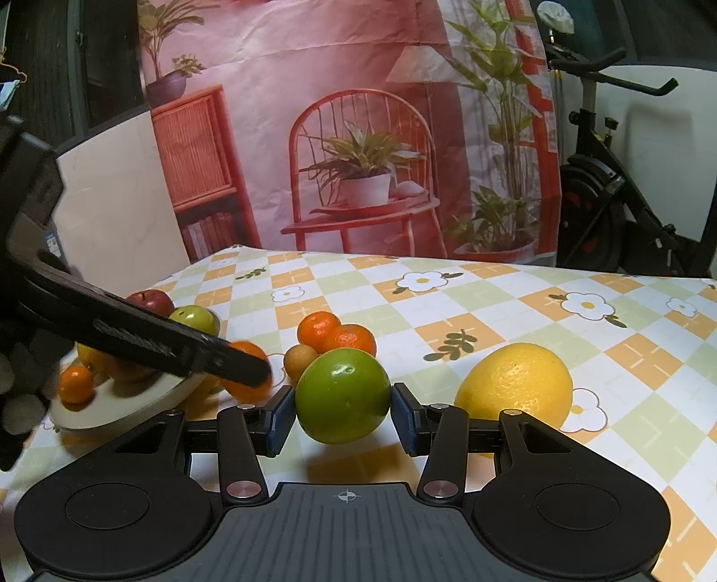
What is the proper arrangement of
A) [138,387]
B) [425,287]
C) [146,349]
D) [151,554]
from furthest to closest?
[425,287] → [138,387] → [146,349] → [151,554]

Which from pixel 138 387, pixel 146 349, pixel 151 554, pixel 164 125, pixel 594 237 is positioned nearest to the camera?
pixel 151 554

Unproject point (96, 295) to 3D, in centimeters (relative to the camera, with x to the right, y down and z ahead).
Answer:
(-9.4, -0.7, 10.3)

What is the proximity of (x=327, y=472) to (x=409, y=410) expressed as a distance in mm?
86

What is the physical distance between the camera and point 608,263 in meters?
0.906

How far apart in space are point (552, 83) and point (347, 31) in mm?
753

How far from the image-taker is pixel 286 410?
0.119m

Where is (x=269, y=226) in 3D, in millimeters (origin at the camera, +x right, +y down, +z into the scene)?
(-197, -232, 868)

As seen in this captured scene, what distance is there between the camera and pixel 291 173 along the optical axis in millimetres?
819

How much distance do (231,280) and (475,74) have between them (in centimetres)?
91.3

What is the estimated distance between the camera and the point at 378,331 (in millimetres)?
286

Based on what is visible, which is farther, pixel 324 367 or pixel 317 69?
pixel 317 69

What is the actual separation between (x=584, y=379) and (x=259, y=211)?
32.63 inches

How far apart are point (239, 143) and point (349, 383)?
32.33 inches

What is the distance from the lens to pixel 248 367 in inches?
7.30

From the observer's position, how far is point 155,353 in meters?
0.123

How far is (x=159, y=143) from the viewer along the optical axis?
2.299 ft

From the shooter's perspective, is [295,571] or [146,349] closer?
[295,571]

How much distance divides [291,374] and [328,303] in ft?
0.430

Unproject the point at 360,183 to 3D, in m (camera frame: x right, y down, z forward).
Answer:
(0.046, -0.351, 0.862)

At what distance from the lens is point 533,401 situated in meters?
0.123

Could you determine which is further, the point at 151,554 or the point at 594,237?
the point at 594,237

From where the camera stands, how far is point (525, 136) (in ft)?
2.821
